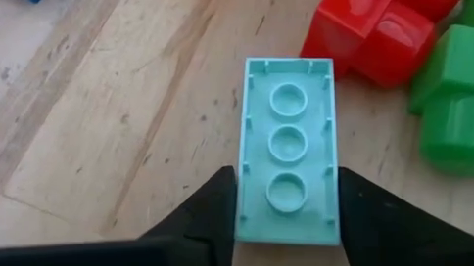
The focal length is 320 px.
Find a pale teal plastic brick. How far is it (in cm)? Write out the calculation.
Location: (288, 203)
Edges: (287, 59), (287, 243)
Apparent size = 243 - 59 = 184 px
True size: about 6.3 cm
Distance from the camera = focal length * true size / apparent size = 320 * 6.3 / 184 = 11.0 cm
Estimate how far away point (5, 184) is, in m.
0.121
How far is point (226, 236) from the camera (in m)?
0.077
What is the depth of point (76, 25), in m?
0.148
